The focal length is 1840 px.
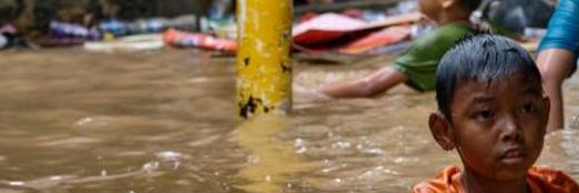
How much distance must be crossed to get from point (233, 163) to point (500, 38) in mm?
3499

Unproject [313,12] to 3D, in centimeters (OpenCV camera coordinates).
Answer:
(20, -68, 1500)

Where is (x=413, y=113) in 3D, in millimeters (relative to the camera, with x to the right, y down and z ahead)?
(598, 83, 8873)

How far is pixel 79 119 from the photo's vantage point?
922 cm

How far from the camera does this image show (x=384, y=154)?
747 centimetres

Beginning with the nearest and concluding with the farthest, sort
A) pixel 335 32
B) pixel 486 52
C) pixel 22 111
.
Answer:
pixel 486 52, pixel 22 111, pixel 335 32

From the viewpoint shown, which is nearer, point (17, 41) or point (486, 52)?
point (486, 52)

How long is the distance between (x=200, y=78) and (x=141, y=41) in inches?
109

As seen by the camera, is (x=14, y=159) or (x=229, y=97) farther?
(x=229, y=97)

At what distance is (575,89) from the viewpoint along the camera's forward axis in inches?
399

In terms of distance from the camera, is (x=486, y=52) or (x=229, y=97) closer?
(x=486, y=52)

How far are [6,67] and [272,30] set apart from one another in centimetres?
437

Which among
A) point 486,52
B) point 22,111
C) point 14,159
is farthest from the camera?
point 22,111

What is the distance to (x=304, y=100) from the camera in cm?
963

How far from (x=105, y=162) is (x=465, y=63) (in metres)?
3.87

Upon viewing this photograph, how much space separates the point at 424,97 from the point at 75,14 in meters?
6.08

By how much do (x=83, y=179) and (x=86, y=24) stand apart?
7842mm

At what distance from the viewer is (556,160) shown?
690 cm

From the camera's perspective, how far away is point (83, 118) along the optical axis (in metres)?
9.26

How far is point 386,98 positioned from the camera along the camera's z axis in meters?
9.64

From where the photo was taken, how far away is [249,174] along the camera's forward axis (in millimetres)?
7008

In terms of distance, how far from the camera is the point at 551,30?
717 centimetres

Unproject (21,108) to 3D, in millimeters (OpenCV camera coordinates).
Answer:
(-1441, 63, 9894)
